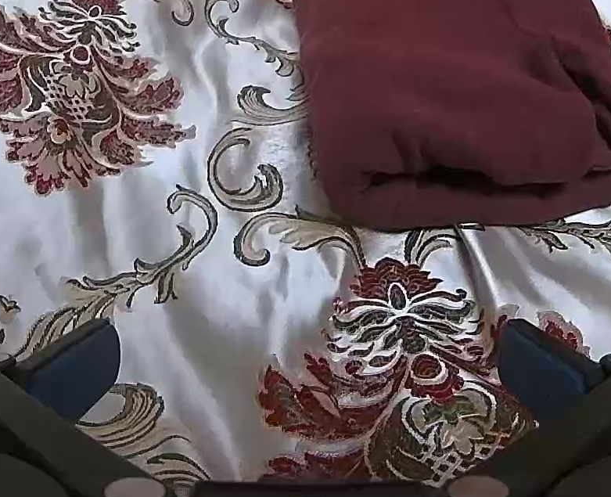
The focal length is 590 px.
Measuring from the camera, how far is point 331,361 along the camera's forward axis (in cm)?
25.9

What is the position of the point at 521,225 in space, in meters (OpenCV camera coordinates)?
(0.120, -0.011, 0.312)

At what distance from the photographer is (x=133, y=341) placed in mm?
258

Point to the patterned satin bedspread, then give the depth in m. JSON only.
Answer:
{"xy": [66, 191], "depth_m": 0.298}

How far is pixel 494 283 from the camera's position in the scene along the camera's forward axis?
0.280m

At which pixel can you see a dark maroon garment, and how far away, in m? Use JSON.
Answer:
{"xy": [458, 89], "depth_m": 0.290}

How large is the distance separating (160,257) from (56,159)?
0.084 m

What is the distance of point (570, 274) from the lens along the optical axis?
28.6 centimetres

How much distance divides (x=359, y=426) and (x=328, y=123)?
145 millimetres

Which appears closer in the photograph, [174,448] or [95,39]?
[174,448]

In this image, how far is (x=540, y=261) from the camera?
0.960 ft

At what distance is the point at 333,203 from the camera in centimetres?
29.4

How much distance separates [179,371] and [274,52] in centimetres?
27.1

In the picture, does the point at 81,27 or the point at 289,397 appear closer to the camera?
the point at 289,397

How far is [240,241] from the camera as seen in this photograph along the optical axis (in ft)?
1.009

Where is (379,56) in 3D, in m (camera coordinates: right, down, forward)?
(0.041, -0.105, 0.311)

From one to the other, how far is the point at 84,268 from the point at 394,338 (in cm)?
15.4

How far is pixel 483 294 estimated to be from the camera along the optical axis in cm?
27.8

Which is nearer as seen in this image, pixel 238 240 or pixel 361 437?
pixel 361 437
